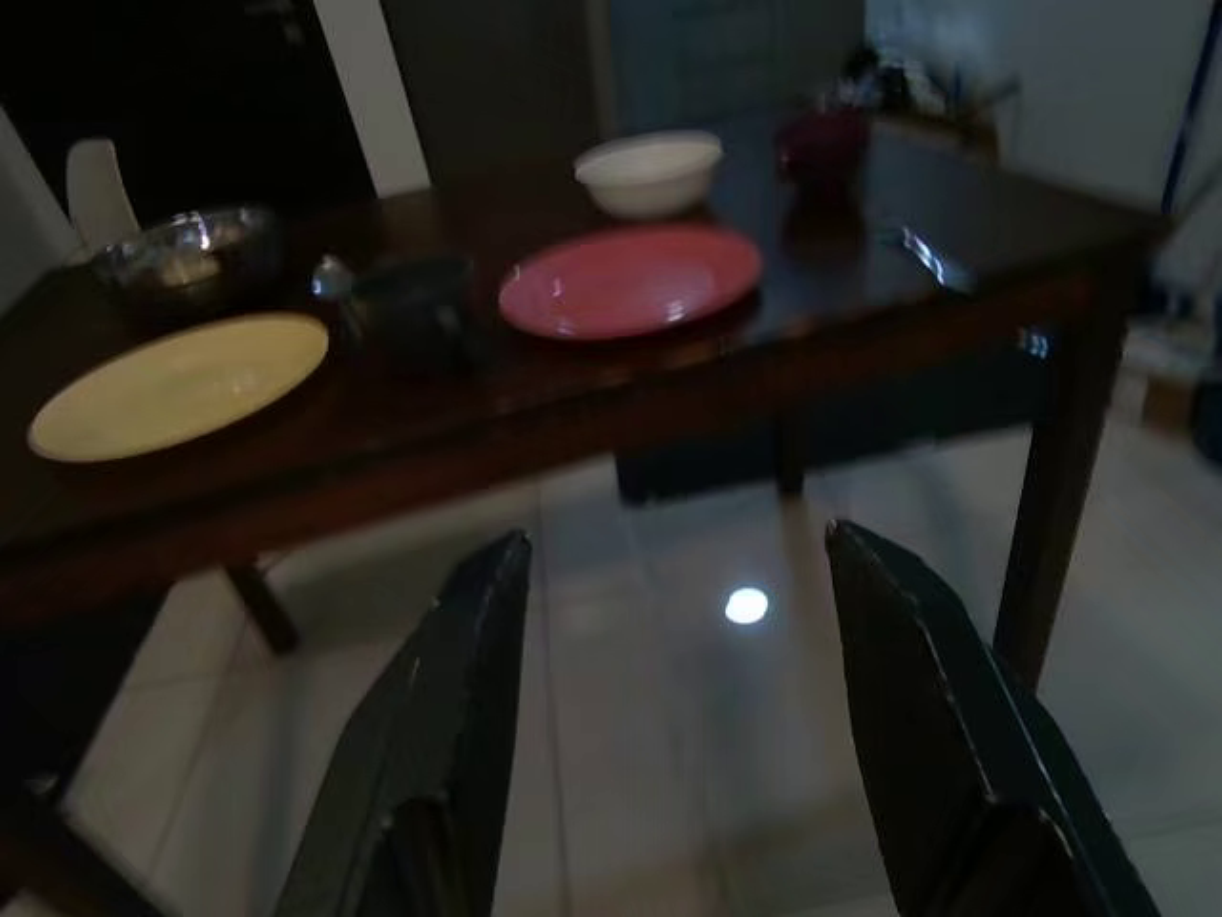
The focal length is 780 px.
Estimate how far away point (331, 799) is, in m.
0.068
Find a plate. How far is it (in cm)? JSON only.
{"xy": [188, 383], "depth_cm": 61.0}
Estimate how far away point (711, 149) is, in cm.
79.8
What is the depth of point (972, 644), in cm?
7.7
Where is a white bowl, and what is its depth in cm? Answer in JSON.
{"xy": [634, 186], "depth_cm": 74.0}
